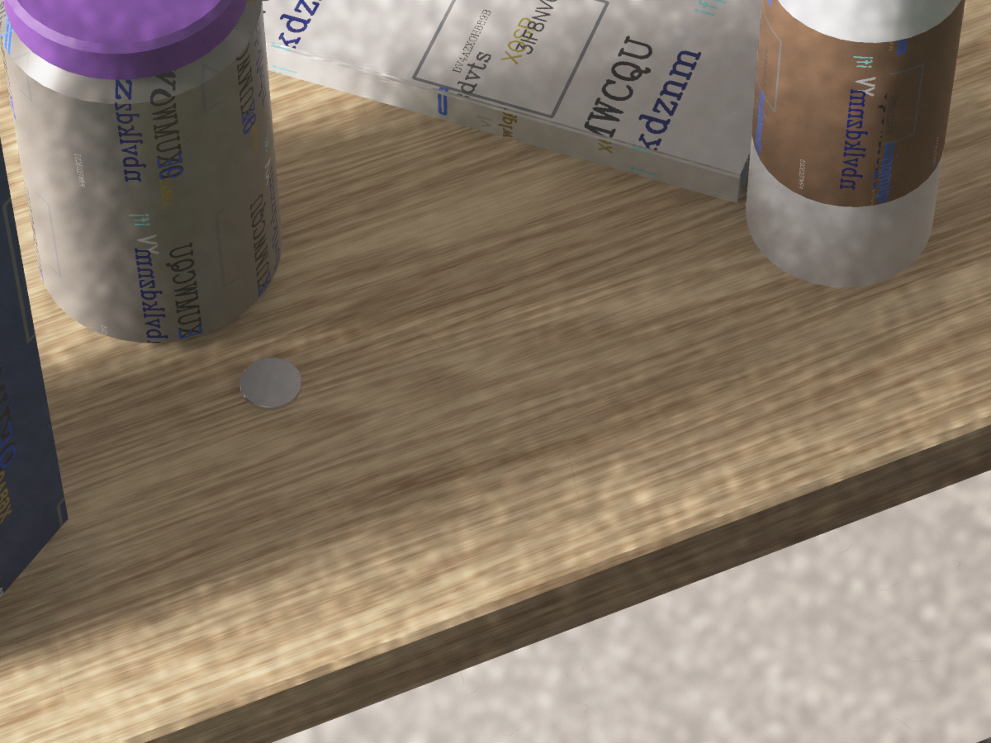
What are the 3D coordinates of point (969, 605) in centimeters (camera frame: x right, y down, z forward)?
(26.6, 13.2, 202.1)

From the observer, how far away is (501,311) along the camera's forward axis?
113.2cm

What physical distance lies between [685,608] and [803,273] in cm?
89.9

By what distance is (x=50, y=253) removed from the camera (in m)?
1.105

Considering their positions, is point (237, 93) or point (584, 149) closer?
point (237, 93)

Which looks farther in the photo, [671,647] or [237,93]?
[671,647]

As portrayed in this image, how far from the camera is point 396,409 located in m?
1.110

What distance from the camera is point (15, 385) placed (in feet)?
3.329

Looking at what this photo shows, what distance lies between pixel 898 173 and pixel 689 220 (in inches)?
3.32

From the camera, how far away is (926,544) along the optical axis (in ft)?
6.712

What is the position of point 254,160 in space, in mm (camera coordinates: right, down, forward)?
(-72, -63, 1081)

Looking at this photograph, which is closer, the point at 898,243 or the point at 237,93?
the point at 237,93

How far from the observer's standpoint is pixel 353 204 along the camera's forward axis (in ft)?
3.803

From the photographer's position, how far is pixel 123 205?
1.065 meters

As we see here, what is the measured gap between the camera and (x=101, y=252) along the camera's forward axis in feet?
3.560

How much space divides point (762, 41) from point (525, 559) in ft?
0.561

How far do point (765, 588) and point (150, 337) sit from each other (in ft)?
3.143

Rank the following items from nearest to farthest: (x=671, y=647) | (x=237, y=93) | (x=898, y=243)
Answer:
(x=237, y=93), (x=898, y=243), (x=671, y=647)

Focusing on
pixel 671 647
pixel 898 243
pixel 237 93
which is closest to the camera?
pixel 237 93

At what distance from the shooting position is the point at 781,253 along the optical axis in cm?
113.6

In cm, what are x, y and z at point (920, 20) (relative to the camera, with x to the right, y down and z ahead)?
(12.3, -10.2, 104.2)

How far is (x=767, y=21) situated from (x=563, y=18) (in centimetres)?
13.3

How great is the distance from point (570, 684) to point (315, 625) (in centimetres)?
93.8
